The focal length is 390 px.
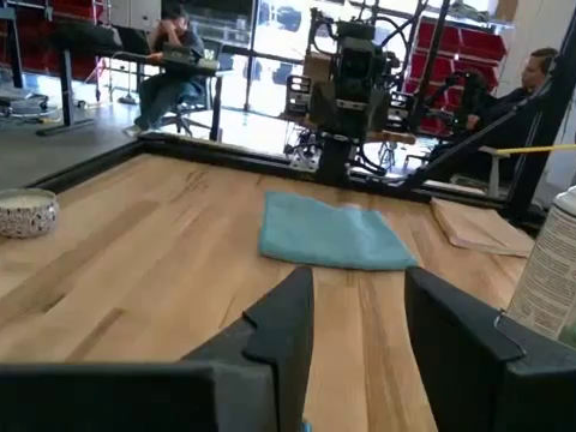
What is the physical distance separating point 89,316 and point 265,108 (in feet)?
12.582

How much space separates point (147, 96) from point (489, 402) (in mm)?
3925

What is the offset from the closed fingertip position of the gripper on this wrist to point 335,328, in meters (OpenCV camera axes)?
(0.025, 0.088, 0.264)

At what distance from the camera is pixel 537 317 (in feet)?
1.054

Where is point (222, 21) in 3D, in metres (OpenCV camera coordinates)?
(-0.614, -1.860, 3.784)

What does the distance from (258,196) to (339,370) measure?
39.5 cm

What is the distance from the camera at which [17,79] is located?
409.7 cm

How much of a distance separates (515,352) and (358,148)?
0.743 m

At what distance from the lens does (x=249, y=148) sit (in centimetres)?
86.1

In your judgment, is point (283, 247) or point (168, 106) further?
point (168, 106)

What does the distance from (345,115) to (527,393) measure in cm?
69.8

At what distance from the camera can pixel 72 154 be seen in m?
3.097

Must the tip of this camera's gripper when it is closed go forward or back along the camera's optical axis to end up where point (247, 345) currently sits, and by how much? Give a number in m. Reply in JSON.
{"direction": "back", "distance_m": 0.044}

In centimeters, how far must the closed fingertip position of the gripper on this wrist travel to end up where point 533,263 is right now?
29.7

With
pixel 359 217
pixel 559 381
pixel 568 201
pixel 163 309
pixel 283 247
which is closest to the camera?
pixel 559 381

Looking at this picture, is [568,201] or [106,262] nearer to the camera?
[568,201]

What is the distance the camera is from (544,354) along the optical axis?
5.6cm

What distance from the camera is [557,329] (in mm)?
311

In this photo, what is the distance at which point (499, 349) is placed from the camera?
59mm

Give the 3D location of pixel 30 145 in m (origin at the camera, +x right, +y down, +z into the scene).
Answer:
(-1.934, -0.531, 3.129)

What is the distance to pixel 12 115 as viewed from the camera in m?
3.677

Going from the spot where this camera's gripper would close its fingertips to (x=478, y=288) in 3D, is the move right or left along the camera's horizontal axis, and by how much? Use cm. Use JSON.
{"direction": "right", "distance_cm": 22.8}

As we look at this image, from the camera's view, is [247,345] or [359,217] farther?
[359,217]

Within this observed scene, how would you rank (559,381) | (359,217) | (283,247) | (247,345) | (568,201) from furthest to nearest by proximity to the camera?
1. (359,217)
2. (283,247)
3. (568,201)
4. (247,345)
5. (559,381)

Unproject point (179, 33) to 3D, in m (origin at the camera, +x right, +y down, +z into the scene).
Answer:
(-0.945, -1.611, 3.527)

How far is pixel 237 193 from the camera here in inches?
26.24

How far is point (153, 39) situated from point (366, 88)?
3494 millimetres
